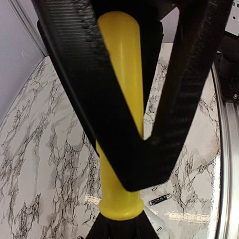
Input: Which sits closer to the camera, the yellow handle at pixel (122, 75) or pixel (6, 19), in this frame?
Output: The yellow handle at pixel (122, 75).
Input: please estimate depth for pixel (217, 223)
Output: About 22.4 centimetres.
Input: From the camera, how far is pixel (204, 199)?
Output: About 25.6 centimetres.
Input: What is the depth value of pixel (81, 173)?
Output: About 35.0 centimetres.
Input: Is pixel (94, 87) nearer than 1 centimetre to the camera or not?
Output: Nope.
